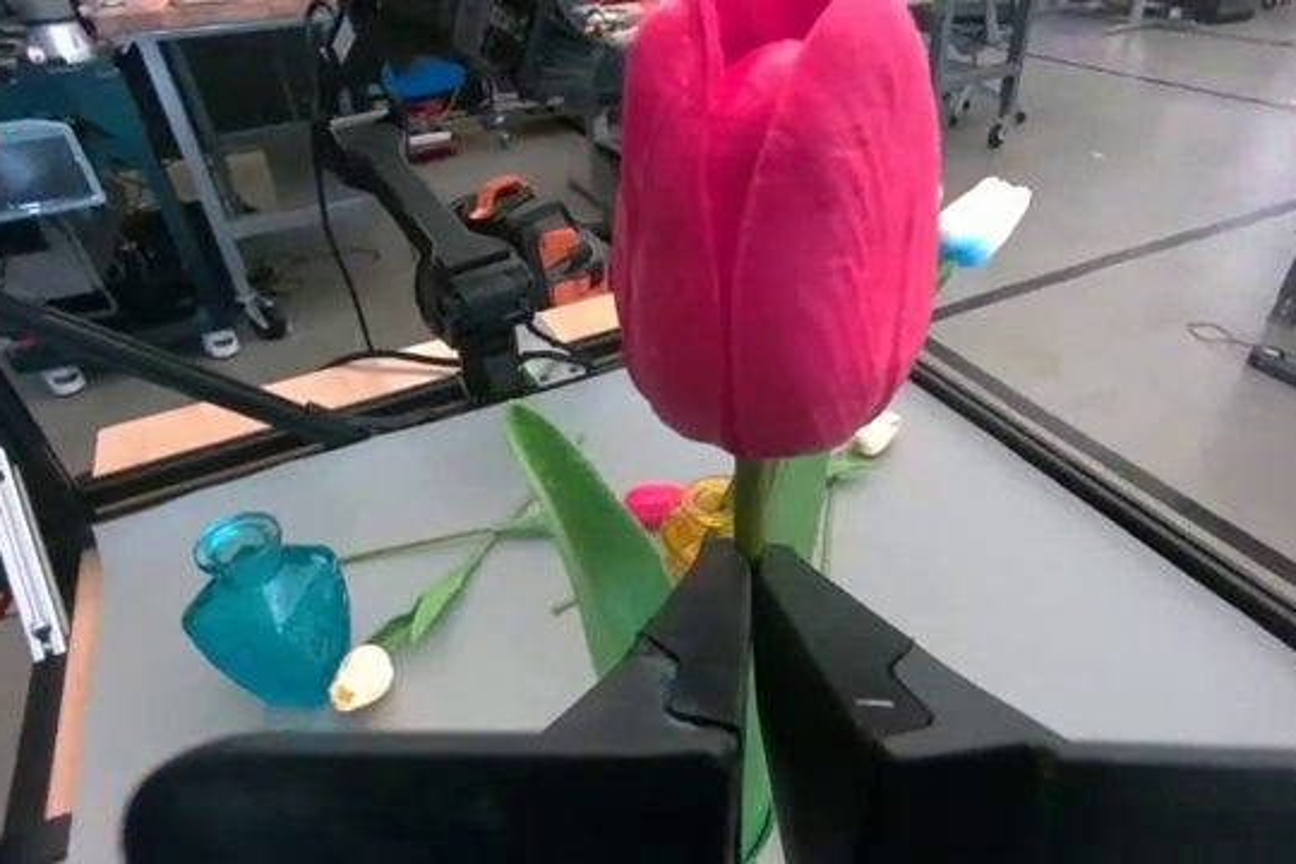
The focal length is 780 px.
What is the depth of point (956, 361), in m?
2.358
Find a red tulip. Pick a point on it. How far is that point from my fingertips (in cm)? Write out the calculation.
Where the fingertips would meet: pixel (759, 569), depth ~ 10.9 cm
Red tulip: pixel (771, 272), depth ~ 8.3 cm
Ahead = object depth - fingertip depth = 8.3 - 10.9 = -2.6 cm
Right of the fingertips ~ -0.1 cm
Down from the fingertips ~ -3.6 cm
Straight-line distance = sqrt(ahead**2 + right**2 + down**2) = sqrt((-2.6)**2 + (-0.1)**2 + (-3.6)**2) = 4.4 cm
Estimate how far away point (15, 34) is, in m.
1.958
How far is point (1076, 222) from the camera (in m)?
3.181
